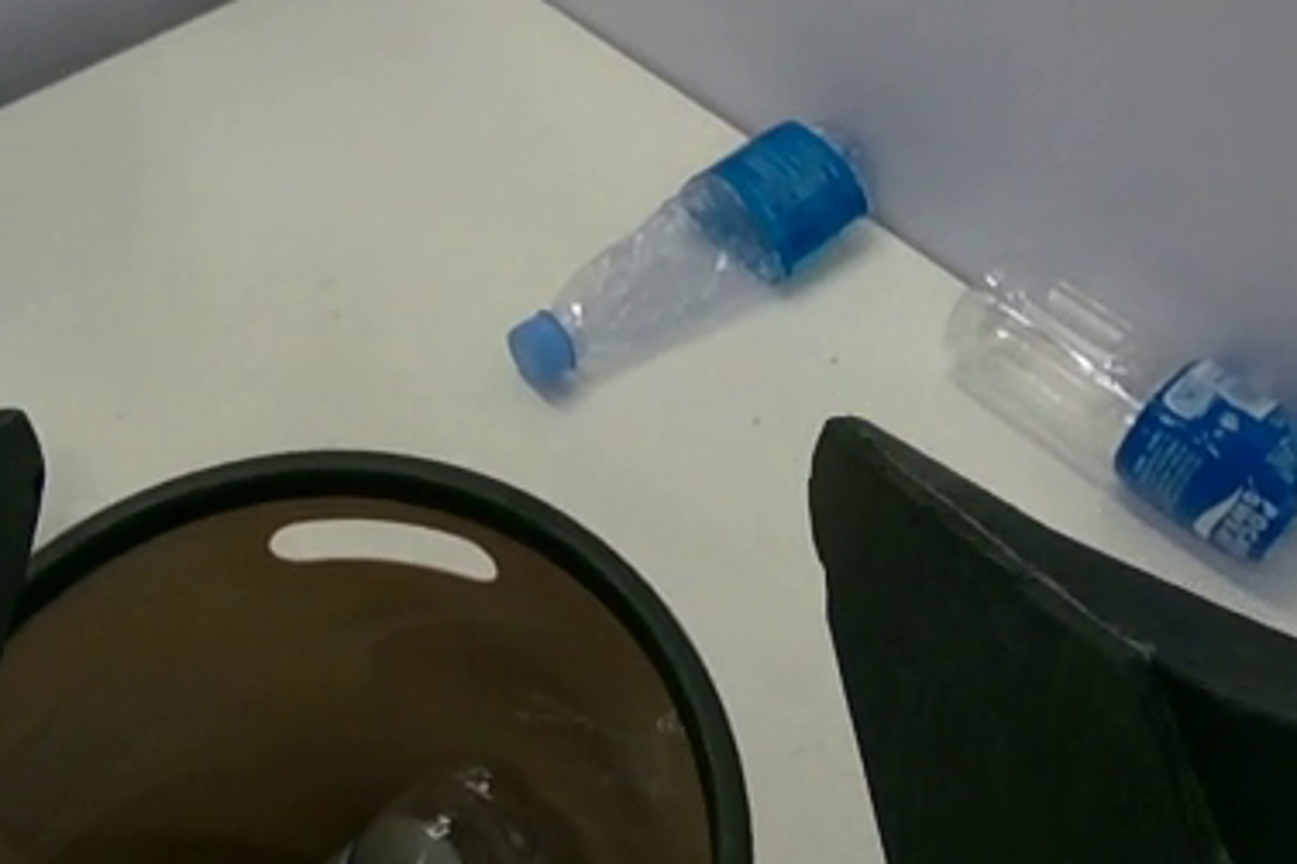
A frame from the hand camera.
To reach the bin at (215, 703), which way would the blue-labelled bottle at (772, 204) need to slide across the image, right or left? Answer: Left.
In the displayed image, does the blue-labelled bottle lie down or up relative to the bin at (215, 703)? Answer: Up.
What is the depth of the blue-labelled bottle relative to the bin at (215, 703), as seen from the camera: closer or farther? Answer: Farther.
